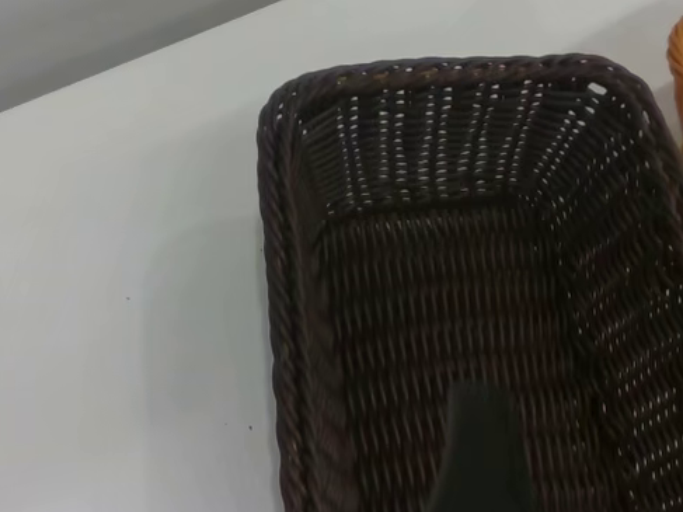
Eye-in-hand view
[request] Depth-wise, which is further back, the surface at <281, 330> or the surface at <35, 188>?
[reply] The surface at <35, 188>
[request] How far apart, point to point, are the surface at <55, 328> and the surface at <35, 188>?
[reply] Approx. 9.9 cm
[request] Estimate, in the real 3D scene, the distance from the surface at <657, 70> to the surface at <281, 330>.
[reply] Approx. 35.0 cm
[request] How much extra depth does the surface at <620, 32> have over the surface at <459, 257>?
[reply] Approx. 10.3 cm
[request] How far away does the surface at <55, 328> sit from the point where this was shot?
[reply] Approx. 49.4 cm
